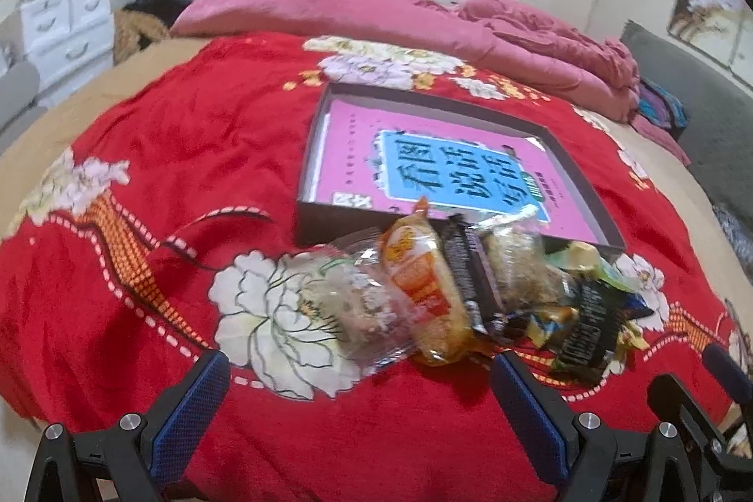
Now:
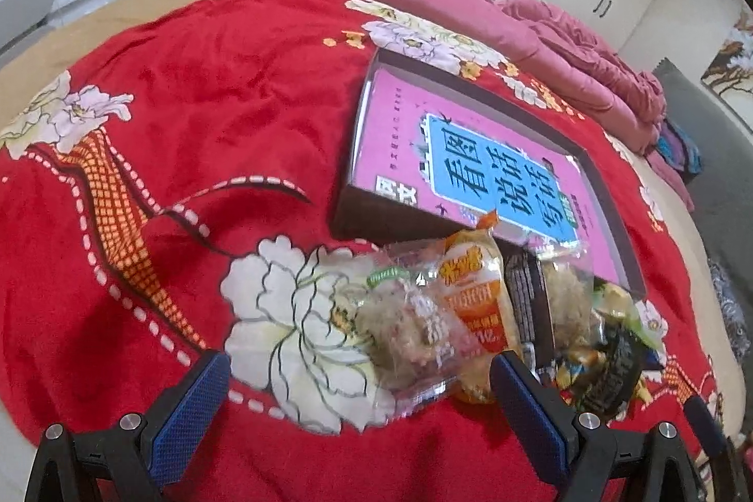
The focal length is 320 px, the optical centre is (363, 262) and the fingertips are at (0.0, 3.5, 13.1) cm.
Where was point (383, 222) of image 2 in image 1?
[341, 229]
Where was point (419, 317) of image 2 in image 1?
[357, 290]
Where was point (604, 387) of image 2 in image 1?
[579, 338]
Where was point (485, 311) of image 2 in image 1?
[424, 281]
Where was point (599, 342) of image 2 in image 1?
[566, 296]
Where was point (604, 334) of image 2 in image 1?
[570, 288]
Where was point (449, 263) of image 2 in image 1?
[391, 247]
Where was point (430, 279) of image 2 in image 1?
[369, 261]
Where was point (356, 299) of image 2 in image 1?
[319, 291]
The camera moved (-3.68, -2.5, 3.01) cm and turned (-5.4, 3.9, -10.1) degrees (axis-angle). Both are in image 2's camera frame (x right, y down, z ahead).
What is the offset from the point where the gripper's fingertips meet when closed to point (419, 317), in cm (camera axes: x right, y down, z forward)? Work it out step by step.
In image 1: (357, 290)
Lens distortion: small
Without the rotation = (357, 290) rotated by (5.4, -3.9, 10.1) degrees = (333, 257)
Parallax in x = 333 - 419 = -86 px
Pixels from centre = 333 - 363 = -30 px
Depth = (focal length × move right - pixels from centre × move ahead) / parallax = (320 × (-3.68) - (-30) × 3.01) / (-86) = (-1177.6 - (-90.3)) / (-86) = -1087.3 / (-86) = 12.6 cm
Right of the camera = (x - centre x) × depth / focal length = (419 - 363) × 12.6 / 320 = 2.2 cm
Down from the camera = (y - centre y) × depth / focal length = (317 - 262) × 12.6 / 320 = 2.2 cm
Offset = (right, down, depth) - fingertips = (2.2, 2.2, 12.6) - (0.0, 3.5, 13.1) = (2.2, -1.3, -0.5) cm
Between the fingers? maybe
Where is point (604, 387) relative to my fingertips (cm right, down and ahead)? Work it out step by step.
In image 1: (579, 338)
Lens distortion: too large to triangulate
Estimated depth ≈ 14.9 cm
Right of the camera ≈ 15.4 cm
Down from the camera ≈ 8.0 cm
Offset = (right, down, depth) - fingertips = (15.4, 8.0, 14.9) - (0.0, 3.5, 13.1) = (15.4, 4.5, 1.8) cm
Between the fingers? no
